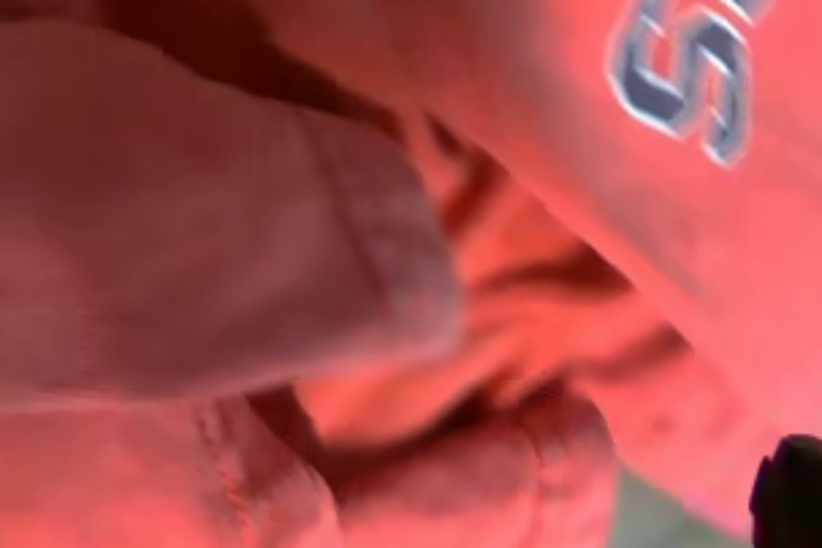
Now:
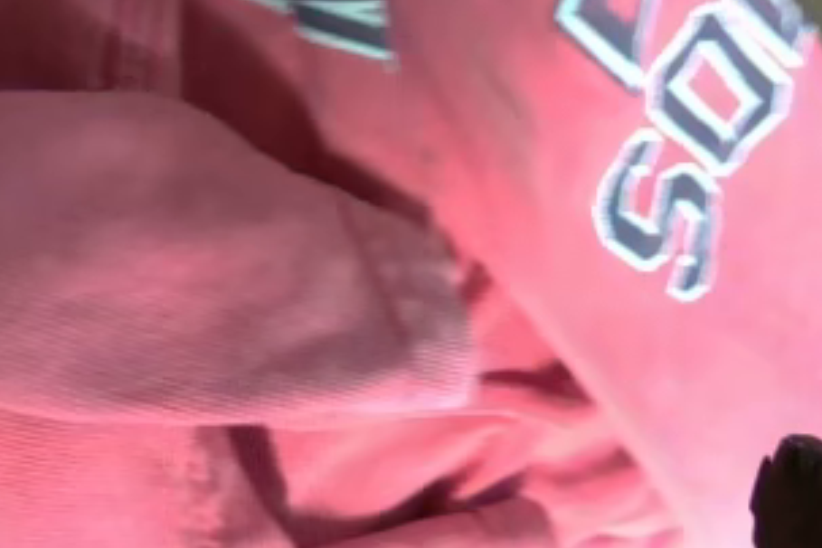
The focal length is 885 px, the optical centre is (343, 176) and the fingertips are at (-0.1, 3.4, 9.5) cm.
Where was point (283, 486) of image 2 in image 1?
[308, 419]
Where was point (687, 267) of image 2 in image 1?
[720, 126]
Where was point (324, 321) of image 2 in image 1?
[286, 277]
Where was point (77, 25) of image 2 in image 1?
out of view
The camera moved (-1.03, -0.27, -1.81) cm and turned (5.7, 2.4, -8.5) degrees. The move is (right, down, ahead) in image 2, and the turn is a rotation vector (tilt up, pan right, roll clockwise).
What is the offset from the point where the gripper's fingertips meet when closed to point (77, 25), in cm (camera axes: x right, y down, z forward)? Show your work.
Same point in image 1: out of view, so can't triangulate
Estimated depth ≈ 12.5 cm
Right of the camera = (x − centre x) × depth / focal length = (77 − 343) × 12.5 / 885 = -3.8 cm
Down from the camera = (y − centre y) × depth / focal length = (25 − 176) × 12.5 / 885 = -2.1 cm
Offset = (right, down, depth) − fingertips = (-3.8, -2.1, 12.5) − (-0.1, 3.4, 9.5) = (-3.7, -5.5, 3.0) cm
Between the fingers? no
